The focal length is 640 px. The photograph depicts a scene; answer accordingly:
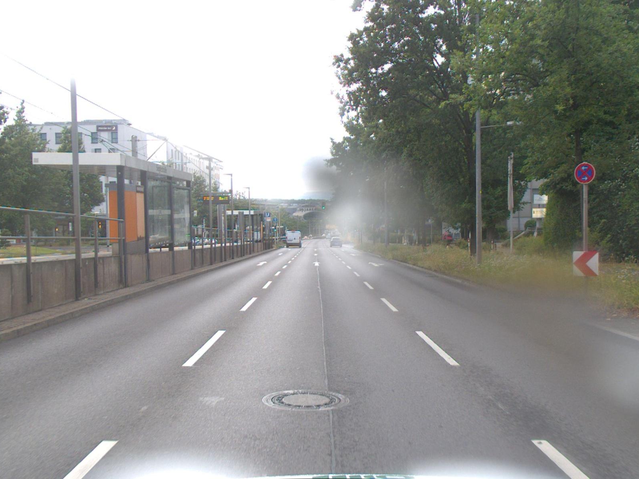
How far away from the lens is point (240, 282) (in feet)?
71.0

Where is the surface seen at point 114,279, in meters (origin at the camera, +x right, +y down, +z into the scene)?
(-5.25, 0.98, 16.60)

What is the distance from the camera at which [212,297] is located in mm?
16544

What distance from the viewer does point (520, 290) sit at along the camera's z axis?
1650 cm

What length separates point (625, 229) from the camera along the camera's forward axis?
26655mm

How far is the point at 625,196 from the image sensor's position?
86.0ft

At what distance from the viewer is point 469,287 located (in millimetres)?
19741

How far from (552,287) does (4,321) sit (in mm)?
11150

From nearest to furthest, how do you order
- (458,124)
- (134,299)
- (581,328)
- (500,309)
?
(581,328)
(500,309)
(134,299)
(458,124)

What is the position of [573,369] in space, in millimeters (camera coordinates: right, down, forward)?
(3075, 1498, 7759)

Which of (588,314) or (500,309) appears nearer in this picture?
(588,314)

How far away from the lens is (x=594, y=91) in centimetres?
1512

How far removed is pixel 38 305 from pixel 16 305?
872 millimetres

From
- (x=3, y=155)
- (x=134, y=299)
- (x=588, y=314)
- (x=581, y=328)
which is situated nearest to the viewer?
(x=581, y=328)

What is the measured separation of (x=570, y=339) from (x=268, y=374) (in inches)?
198

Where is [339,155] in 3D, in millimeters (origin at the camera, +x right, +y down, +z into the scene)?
(1803, -7193, 57927)

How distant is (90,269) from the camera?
48.7 ft

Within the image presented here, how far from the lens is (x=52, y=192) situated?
60.2m

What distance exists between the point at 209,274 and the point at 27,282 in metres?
14.3

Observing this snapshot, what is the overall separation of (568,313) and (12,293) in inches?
409

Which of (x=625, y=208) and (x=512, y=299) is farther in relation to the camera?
(x=625, y=208)

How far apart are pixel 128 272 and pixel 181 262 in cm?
711

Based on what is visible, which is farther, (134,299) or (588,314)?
(134,299)
